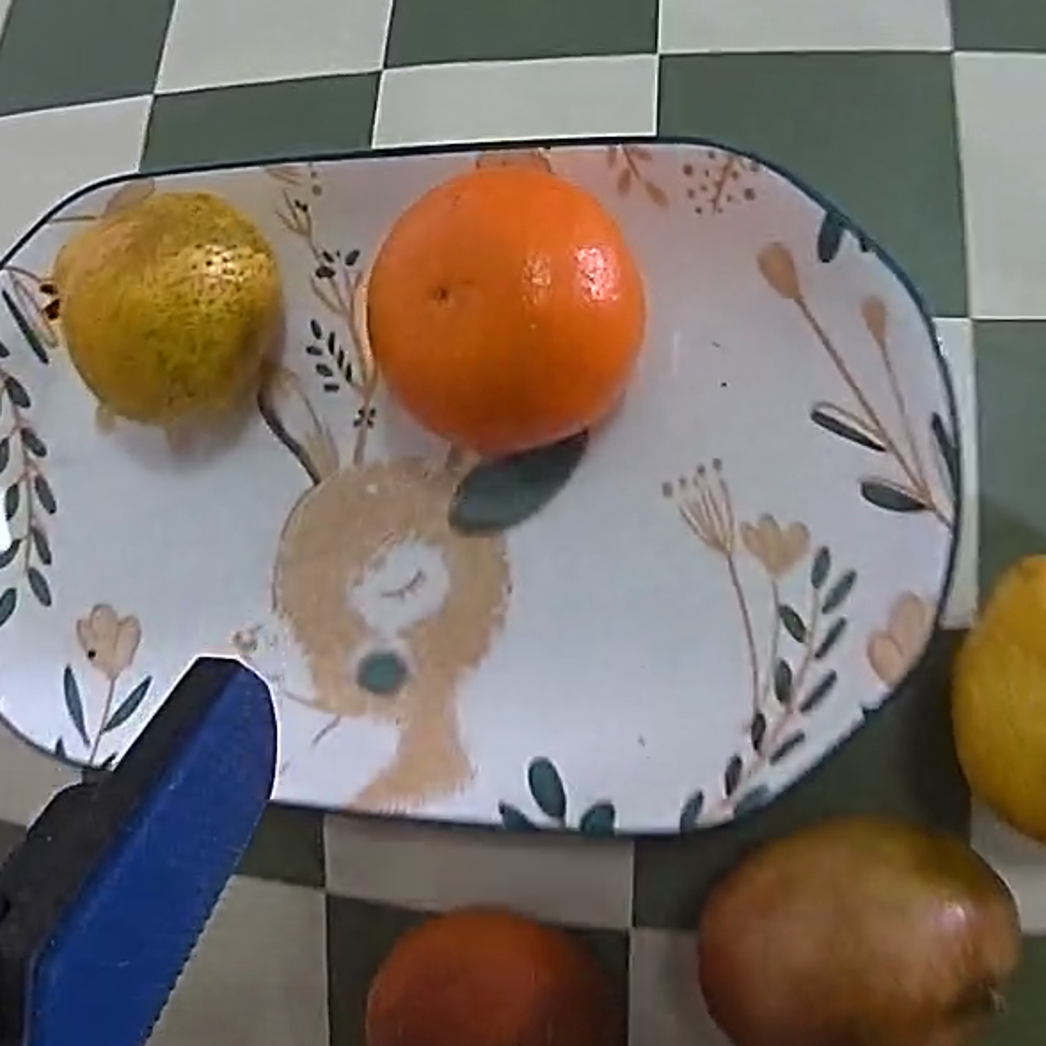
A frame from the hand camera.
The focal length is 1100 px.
**Would a 40 millimetres gap between the fingers be wide enough for the orange at x=507, y=308? (Y/N)**
N

**Compared with the brownish pear, which side is the orange at x=507, y=308 on in the image, left or right?**
left

**Which direction, right or left, gets the orange at x=507, y=308 over to the yellow citrus?**
left

